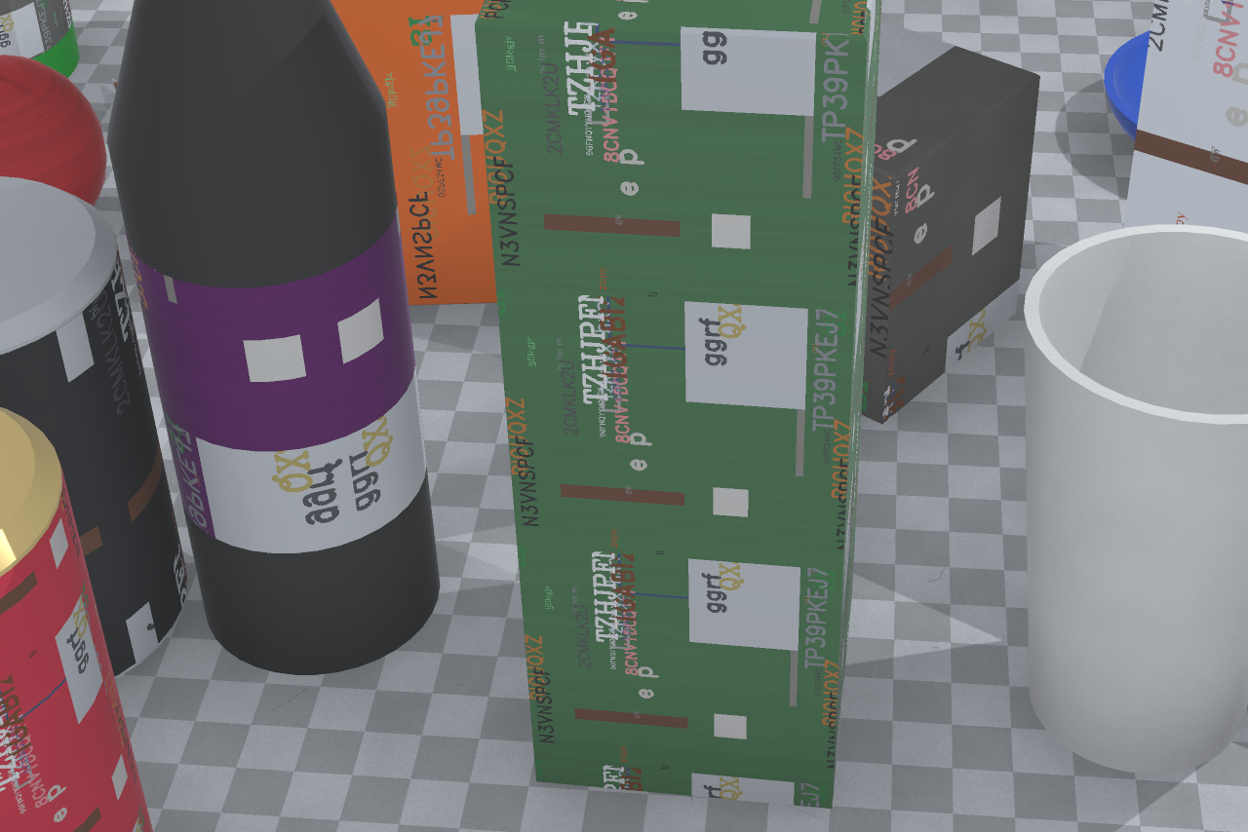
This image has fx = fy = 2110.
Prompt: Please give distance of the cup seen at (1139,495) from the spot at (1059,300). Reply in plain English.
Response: Roughly 2.1 in in a straight line.

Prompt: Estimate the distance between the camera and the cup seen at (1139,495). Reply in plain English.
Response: Maybe 16.8 in.

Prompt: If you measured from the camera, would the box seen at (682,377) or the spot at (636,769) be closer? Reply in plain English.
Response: Should be the box seen at (682,377).

